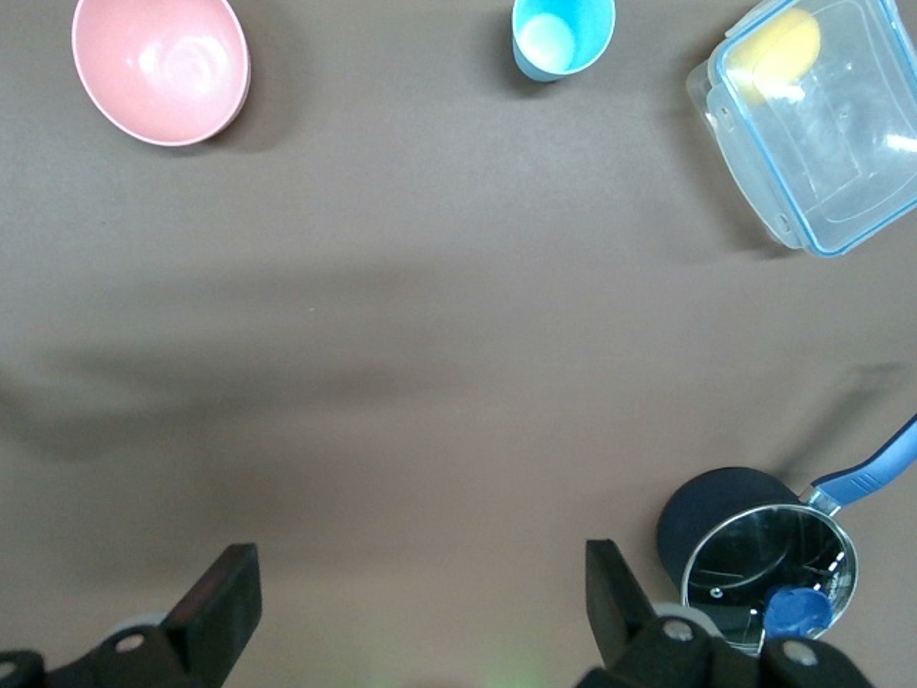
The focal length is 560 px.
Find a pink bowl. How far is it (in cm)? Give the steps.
Pixel: (164, 68)
Opposite edges: (79, 73), (250, 73)
Size in the image = 250 - 79 = 171 px
True size ≈ 13.3 cm
Distance = focal length · true size / size in the image = 560 · 13.3 / 171 = 43.6 cm
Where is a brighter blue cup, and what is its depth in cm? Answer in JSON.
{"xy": [562, 36], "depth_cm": 47.2}
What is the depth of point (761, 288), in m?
0.539
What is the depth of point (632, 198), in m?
0.514
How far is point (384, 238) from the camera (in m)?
0.520
